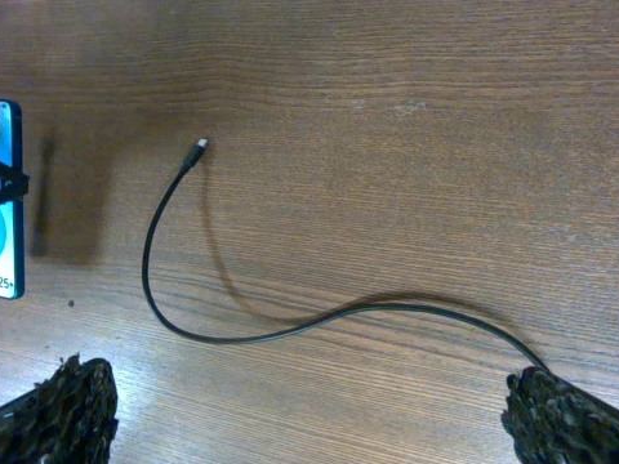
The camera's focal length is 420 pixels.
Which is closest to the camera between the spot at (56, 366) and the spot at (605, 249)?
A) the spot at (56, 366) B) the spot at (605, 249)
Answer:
B
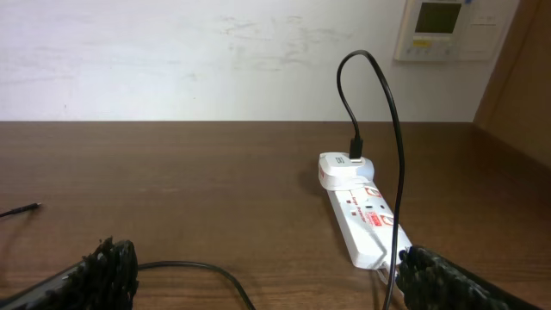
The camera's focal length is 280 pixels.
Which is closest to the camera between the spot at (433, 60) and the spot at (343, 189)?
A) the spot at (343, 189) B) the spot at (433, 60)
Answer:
A
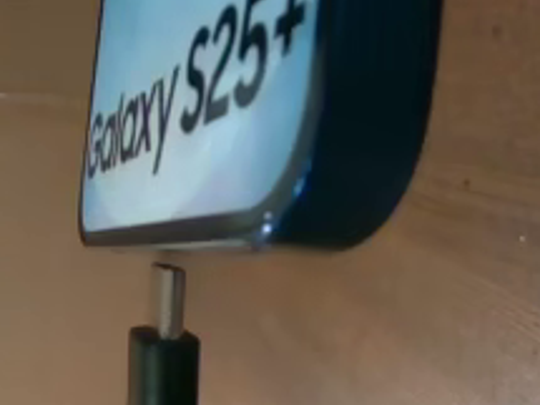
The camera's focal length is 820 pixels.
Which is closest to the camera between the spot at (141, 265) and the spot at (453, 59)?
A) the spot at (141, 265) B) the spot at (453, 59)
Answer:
B
